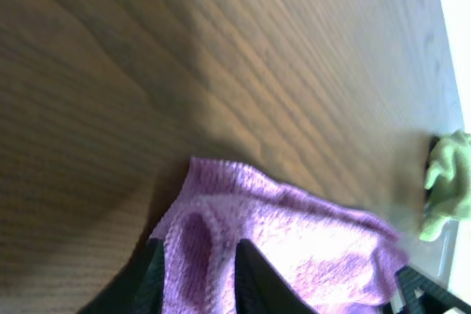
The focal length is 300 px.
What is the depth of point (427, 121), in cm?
46.3
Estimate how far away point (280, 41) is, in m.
0.176
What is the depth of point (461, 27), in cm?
49.0
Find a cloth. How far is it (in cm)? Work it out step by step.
Pixel: (459, 155)
Endpoints: (438, 235), (467, 133)
Apparent span = sqrt((467 - 438)^2 + (235 - 133)^2) = 106 px
Actual span: about 17.5 cm
Depth = focal length * actual span / apparent span = 300 * 17.5 / 106 = 49.5 cm
